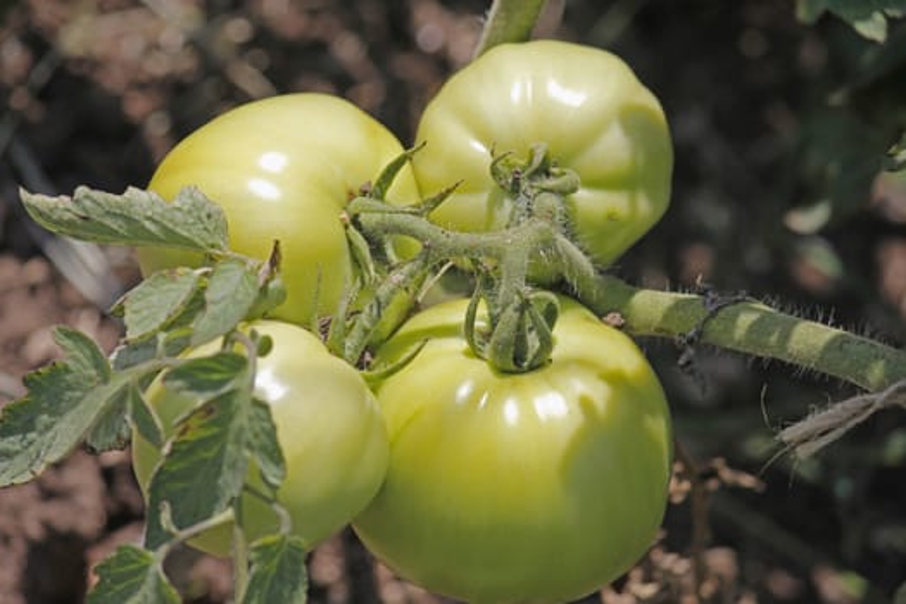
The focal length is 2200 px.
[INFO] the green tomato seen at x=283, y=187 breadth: 2.7 inches
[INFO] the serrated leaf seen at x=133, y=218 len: 1.9 inches
